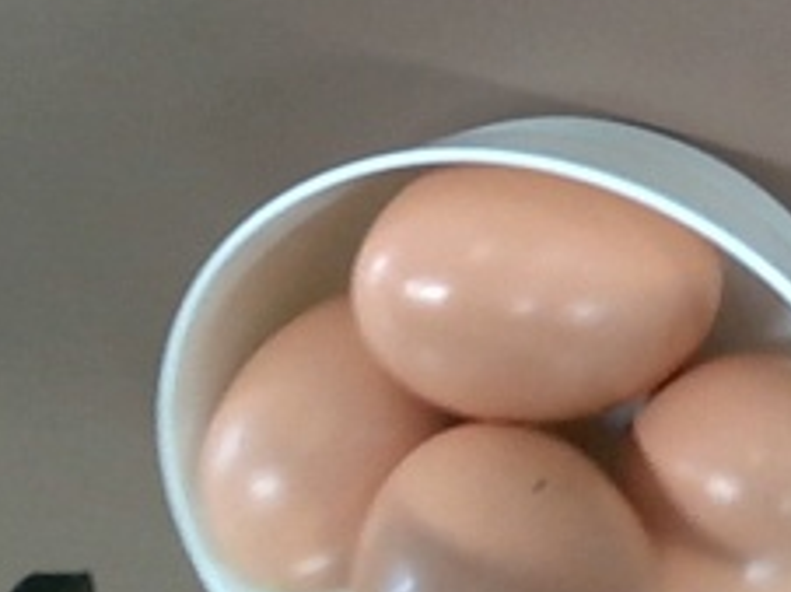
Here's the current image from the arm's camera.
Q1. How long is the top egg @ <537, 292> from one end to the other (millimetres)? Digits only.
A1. 52

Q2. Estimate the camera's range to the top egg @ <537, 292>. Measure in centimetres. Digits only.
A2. 18

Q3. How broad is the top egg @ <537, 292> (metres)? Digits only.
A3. 0.04

